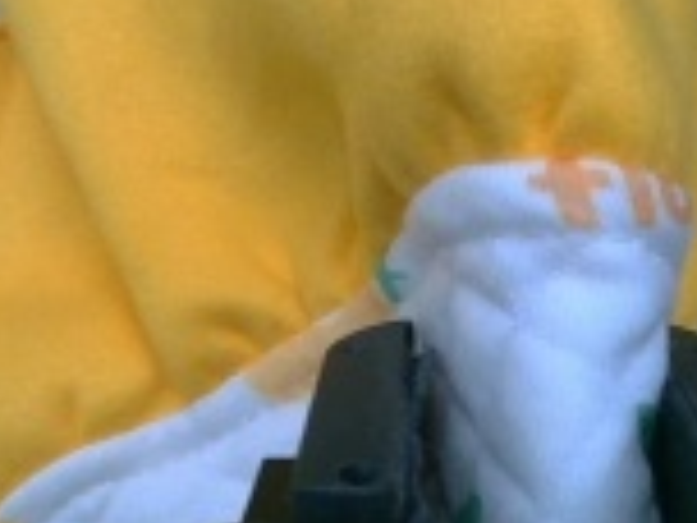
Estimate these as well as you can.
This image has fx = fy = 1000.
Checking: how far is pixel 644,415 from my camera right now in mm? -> 91
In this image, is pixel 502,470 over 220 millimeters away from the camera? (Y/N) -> N
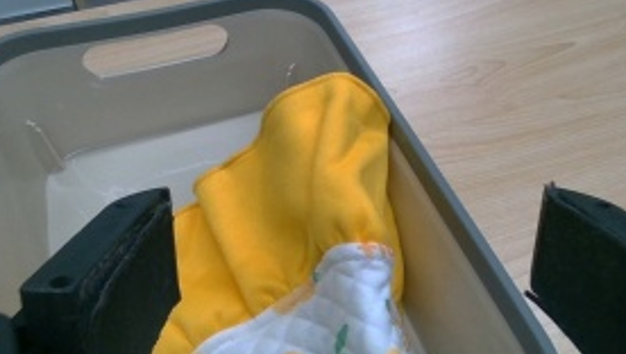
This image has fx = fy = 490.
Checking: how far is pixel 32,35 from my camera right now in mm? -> 258
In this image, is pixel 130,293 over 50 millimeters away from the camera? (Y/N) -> Y
